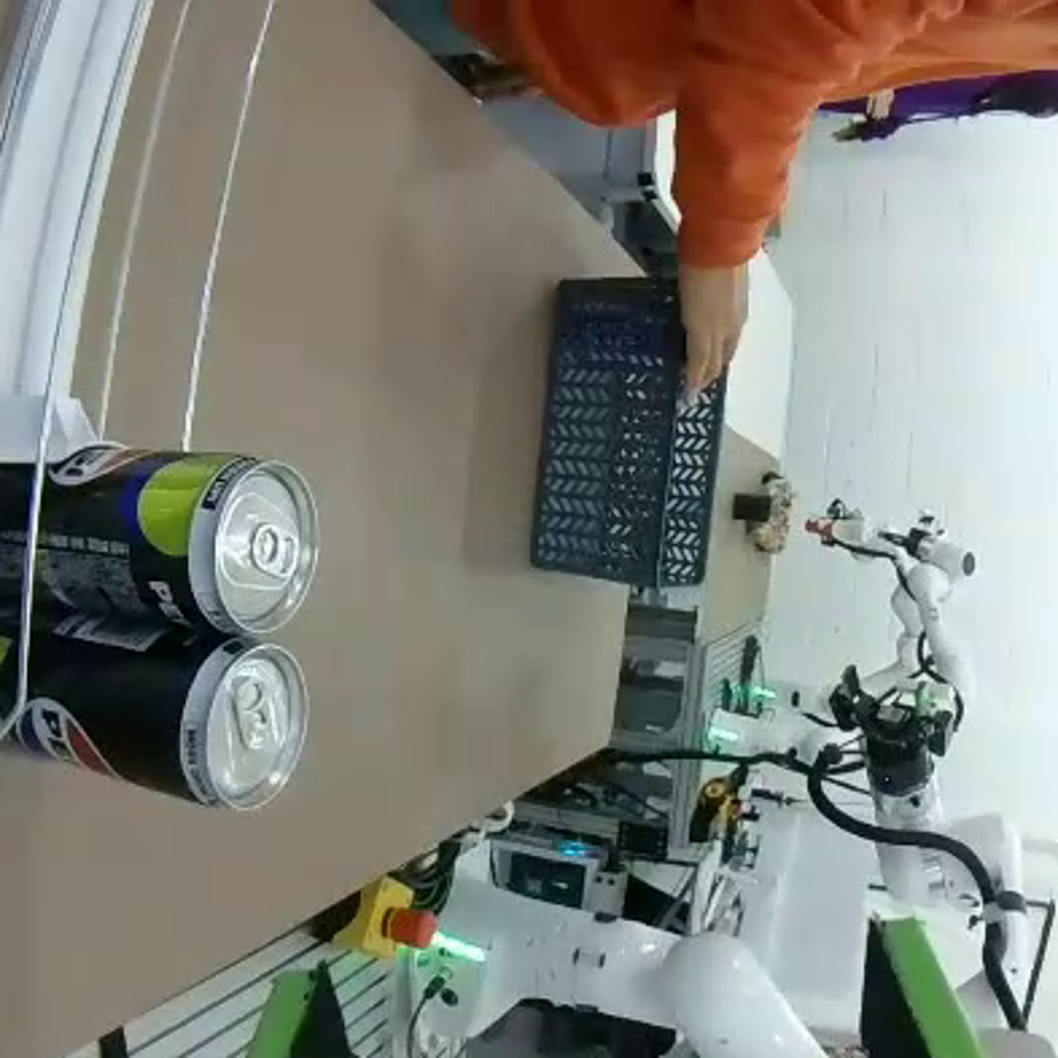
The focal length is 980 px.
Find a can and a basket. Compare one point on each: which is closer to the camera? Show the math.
Can: at (192, 539), depth ~ 27.1 cm
Basket: at (628, 459), depth ~ 85.8 cm
Compare the depths: 27.1 < 85.8
Closer: can
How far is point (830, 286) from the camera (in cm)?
425.2
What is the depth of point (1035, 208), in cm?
386.0
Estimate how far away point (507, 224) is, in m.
0.748
